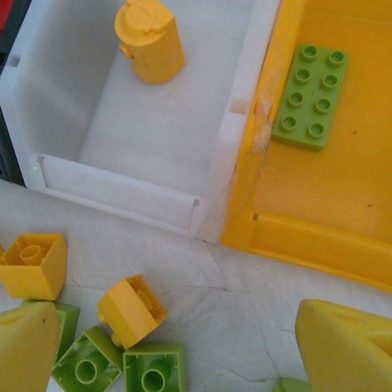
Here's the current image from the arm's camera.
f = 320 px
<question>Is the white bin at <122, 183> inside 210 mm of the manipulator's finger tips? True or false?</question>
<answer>True</answer>
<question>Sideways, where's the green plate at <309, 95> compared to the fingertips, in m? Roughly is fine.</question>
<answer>Right by 0.08 m</answer>
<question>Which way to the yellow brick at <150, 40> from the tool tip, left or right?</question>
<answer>Left</answer>
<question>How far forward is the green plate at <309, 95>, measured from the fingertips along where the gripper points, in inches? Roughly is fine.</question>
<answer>5 in</answer>
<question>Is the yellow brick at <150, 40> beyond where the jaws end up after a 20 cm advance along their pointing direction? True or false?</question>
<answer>False</answer>
